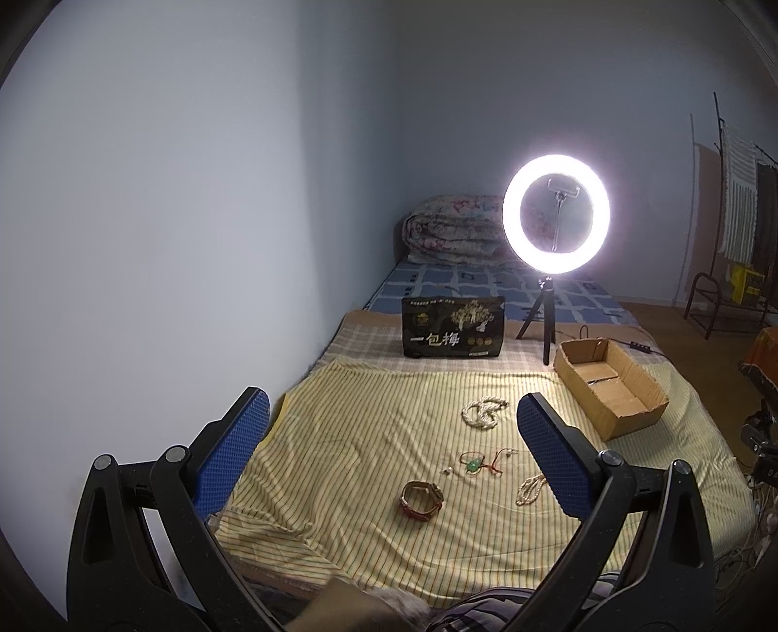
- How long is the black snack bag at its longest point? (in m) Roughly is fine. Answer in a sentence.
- Judging from the image, the black snack bag is about 0.24 meters long.
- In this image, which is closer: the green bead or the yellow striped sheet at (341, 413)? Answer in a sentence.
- In this photo, of the green bead and the yellow striped sheet, the one closer to the camera is the green bead.
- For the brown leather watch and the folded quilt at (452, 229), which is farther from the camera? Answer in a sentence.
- Between the brown leather watch and the folded quilt, the one lying at greater depth is the folded quilt.
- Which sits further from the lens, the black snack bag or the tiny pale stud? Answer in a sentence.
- Of the tiny pale stud and the black snack bag, the more distant from the viewpoint is the black snack bag.
